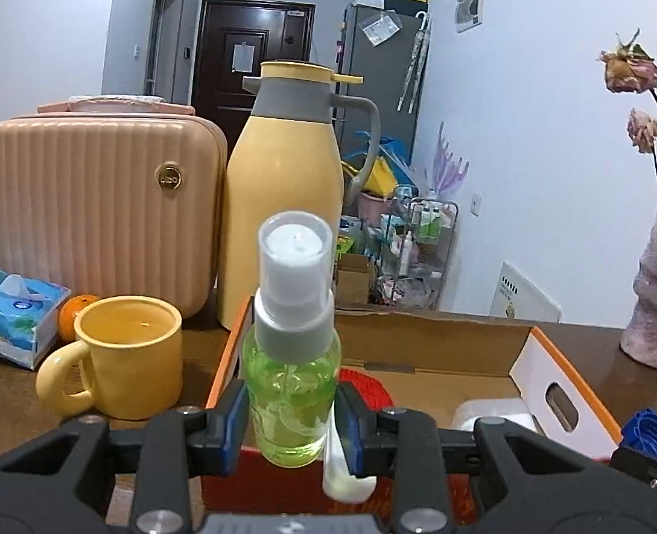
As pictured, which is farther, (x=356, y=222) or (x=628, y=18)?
(x=356, y=222)

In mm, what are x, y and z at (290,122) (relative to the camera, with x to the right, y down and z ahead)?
(-38, -152, 457)

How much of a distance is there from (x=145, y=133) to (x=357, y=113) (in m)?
2.649

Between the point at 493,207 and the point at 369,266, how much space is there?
2.546 ft

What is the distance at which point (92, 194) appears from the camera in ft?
1.419

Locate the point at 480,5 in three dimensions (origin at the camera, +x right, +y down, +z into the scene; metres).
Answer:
(0.758, -1.265, 1.836)

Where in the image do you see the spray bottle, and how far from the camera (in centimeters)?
[292, 360], 11.2 centimeters

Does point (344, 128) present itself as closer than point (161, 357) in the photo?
No

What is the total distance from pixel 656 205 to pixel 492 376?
2.368 feet

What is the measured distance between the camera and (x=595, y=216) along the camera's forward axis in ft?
3.546

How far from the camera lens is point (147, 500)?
0.196 ft

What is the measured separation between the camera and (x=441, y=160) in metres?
2.373

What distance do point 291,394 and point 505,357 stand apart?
43.5 centimetres

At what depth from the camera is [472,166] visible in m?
1.959

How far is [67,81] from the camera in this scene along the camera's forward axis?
221.0cm

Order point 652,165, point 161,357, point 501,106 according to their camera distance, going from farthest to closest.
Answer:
point 501,106, point 652,165, point 161,357

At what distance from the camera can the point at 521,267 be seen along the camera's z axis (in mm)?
1469

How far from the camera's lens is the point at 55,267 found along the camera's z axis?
45.3 cm
